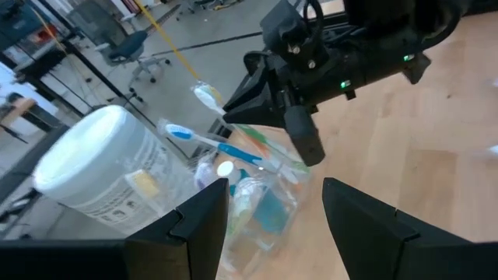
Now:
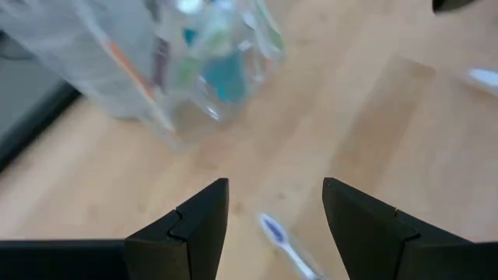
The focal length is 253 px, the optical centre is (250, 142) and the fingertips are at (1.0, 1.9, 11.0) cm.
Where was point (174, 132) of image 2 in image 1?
[235, 272]
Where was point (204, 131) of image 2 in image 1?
[259, 262]
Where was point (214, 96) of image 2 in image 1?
[261, 230]
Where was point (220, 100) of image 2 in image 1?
[268, 233]
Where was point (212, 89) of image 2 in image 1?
[258, 226]
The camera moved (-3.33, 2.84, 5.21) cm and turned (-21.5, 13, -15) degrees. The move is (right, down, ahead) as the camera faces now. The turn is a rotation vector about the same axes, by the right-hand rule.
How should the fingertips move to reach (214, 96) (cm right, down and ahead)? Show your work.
Same point in image 1: (261, 230)
Lens distortion: small
Corrected for the turn = (261, 230) rotated by (21.5, -13, 15) degrees = (194, 126)
Shift in y = 126 - 96 = 30 px
Pixels from centre = 126 - 142 = -16 px
Depth = (focal length * move down - pixels from centre * move ahead) / shift = (253 * 2.84 - (-16) * 5.21) / 30 = (718.52 - (-83.36)) / 30 = 801.88 / 30 = 26.7 cm
Right of the camera = (x - centre x) * depth / focal length = (214 - 250) * 26.7 / 253 = -3.8 cm
Down from the camera = (y - centre y) * depth / focal length = (96 - 142) * 26.7 / 253 = -4.9 cm
From the fingertips = (right, down, depth) - fingertips = (-3.8, -4.9, 26.7) - (1.0, 1.9, 11.0) = (-4.8, -6.8, 15.7) cm
Between the fingers? no
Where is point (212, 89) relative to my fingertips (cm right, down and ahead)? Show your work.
Same point in image 1: (258, 226)
Lens distortion: small
Corrected for the turn = (258, 226) rotated by (21.5, -13, 15) degrees = (192, 121)
Shift in y = 121 - 89 = 32 px
Pixels from centre = 121 - 142 = -21 px
Depth = (focal length * move down - pixels from centre * move ahead) / shift = (253 * 2.84 - (-21) * 5.21) / 32 = (718.52 - (-109.41)) / 32 = 827.93 / 32 = 25.9 cm
Right of the camera = (x - centre x) * depth / focal length = (212 - 250) * 25.9 / 253 = -3.9 cm
Down from the camera = (y - centre y) * depth / focal length = (89 - 142) * 25.9 / 253 = -5.4 cm
From the fingertips = (right, down, depth) - fingertips = (-3.9, -5.4, 25.9) - (1.0, 1.9, 11.0) = (-4.9, -7.3, 14.9) cm
Between the fingers? no
